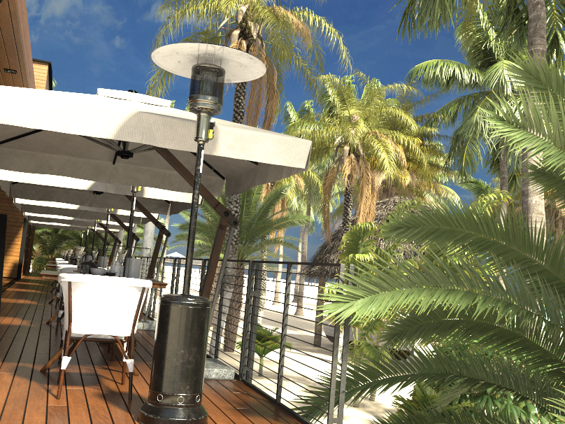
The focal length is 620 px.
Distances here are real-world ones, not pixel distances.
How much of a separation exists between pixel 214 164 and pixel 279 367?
2606 mm

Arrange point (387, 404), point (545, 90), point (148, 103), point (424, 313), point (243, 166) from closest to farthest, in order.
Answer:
1. point (545, 90)
2. point (148, 103)
3. point (424, 313)
4. point (243, 166)
5. point (387, 404)

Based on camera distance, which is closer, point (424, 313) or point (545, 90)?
point (545, 90)

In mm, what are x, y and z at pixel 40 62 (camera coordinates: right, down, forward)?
(-7896, -4879, 20066)

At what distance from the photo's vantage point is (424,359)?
164 inches

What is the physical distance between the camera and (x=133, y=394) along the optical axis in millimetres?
4175

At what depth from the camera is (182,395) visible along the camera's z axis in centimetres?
344

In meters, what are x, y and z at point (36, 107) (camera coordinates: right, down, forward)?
(-1.54, -0.65, 3.84)

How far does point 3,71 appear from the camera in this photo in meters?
7.25

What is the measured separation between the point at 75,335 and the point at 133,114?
1.64 m

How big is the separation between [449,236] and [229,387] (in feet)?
6.69

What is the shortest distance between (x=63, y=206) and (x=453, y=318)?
7212 mm

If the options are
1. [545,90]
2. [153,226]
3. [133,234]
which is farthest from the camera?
[153,226]

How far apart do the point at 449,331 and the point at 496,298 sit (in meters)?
1.54

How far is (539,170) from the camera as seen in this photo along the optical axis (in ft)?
18.2

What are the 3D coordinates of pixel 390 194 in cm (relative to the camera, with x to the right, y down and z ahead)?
(512, -81, 2955)

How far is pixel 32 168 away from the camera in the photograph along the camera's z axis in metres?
6.04

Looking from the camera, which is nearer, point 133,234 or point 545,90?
point 545,90

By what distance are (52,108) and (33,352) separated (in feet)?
8.66

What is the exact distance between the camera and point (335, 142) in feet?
70.3

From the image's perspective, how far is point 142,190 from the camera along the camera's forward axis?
7371mm

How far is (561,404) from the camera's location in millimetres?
2196

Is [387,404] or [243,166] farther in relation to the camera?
[387,404]
